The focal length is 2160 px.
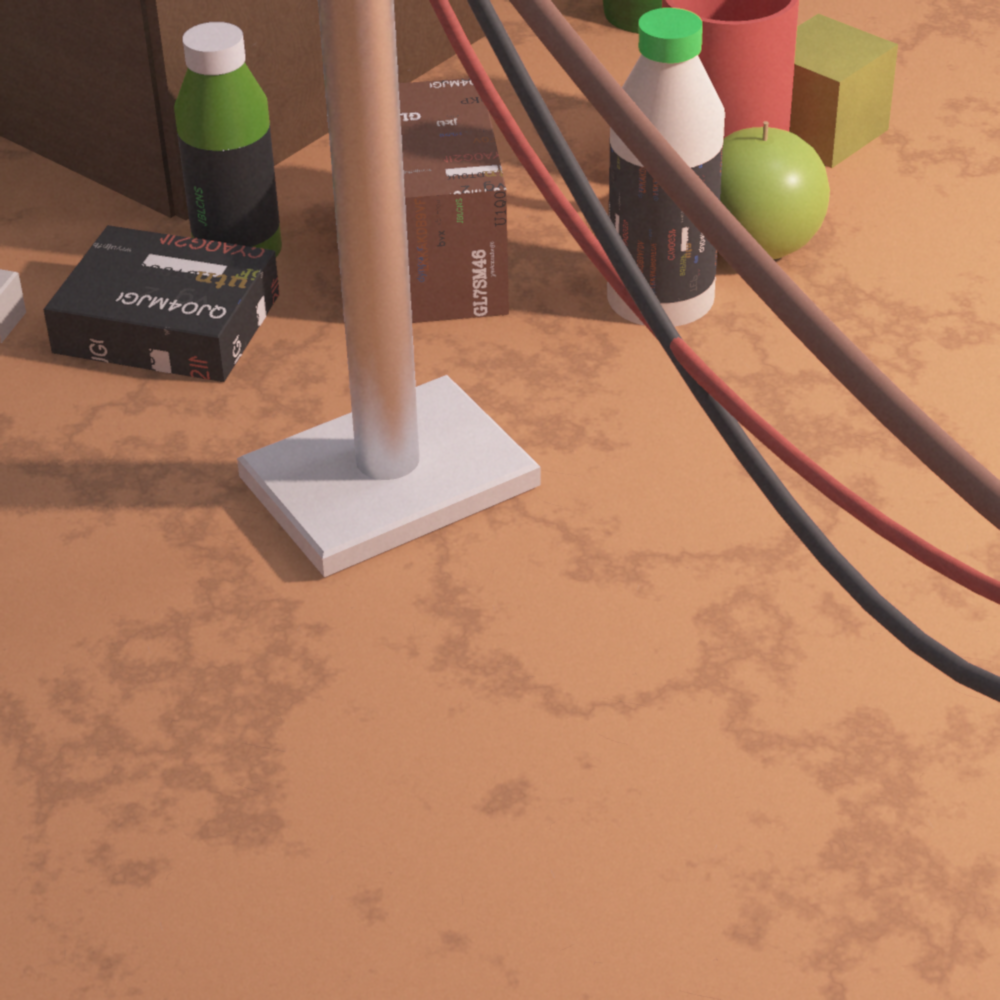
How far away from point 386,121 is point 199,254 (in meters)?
0.26

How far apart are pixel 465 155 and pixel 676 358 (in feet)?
1.27

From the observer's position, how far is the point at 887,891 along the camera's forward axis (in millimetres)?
826

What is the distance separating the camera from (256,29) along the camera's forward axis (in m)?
1.17

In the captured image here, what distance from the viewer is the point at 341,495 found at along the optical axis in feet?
3.23

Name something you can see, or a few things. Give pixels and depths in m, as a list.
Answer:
- box [163,303]: 1.078 m

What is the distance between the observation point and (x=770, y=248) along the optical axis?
1.12 meters

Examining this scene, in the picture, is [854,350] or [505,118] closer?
[854,350]

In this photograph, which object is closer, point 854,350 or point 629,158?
point 854,350

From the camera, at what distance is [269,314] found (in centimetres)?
111.9

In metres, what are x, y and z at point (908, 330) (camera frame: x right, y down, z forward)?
(0.208, -0.086, 1.098)

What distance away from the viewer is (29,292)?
1138 mm

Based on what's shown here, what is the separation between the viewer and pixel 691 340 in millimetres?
1095

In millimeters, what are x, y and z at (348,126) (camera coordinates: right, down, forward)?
(-61, -151, 872)

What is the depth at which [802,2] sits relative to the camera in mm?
1362

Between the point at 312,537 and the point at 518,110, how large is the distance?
0.40m

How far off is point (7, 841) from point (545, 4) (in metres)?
0.39

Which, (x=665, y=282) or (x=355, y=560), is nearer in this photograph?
(x=355, y=560)
